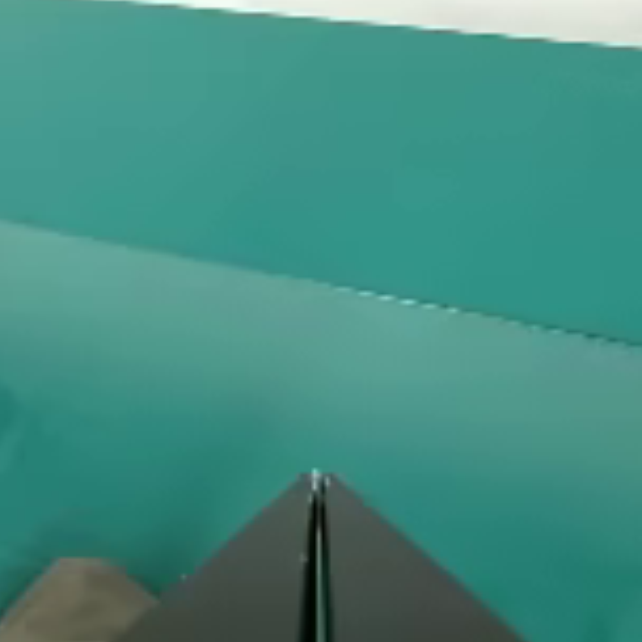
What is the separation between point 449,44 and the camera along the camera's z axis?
0.96 meters

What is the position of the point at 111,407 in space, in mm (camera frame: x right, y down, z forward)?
(-164, 68, 751)

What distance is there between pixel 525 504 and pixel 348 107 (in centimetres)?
44.5

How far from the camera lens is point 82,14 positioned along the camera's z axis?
1119 millimetres

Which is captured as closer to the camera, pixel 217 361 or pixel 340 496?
pixel 340 496

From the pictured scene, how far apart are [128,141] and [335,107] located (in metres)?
0.21

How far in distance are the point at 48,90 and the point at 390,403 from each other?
564mm

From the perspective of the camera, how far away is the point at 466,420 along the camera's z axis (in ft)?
2.27

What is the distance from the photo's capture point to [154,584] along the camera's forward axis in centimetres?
65.1

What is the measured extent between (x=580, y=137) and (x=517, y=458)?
323 millimetres

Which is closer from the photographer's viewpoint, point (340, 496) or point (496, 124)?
point (340, 496)

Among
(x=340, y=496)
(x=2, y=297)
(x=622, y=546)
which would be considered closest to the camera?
(x=340, y=496)

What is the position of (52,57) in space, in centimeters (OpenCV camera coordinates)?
(-29.8, -29.4, 107.5)

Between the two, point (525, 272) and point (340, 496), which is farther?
point (525, 272)

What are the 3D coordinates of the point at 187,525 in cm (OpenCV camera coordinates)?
(-9.4, 14.5, 67.6)

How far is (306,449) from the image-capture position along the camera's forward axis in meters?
0.70

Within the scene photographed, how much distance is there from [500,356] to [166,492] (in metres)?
0.26

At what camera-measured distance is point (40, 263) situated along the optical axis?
0.87 metres

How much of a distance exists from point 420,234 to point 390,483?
0.776ft

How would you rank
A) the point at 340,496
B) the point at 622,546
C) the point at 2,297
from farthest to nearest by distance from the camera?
the point at 2,297 → the point at 622,546 → the point at 340,496

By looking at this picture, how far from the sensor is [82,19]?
1114 mm

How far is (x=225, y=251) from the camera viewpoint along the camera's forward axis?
0.84m

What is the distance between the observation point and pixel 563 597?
60.2cm
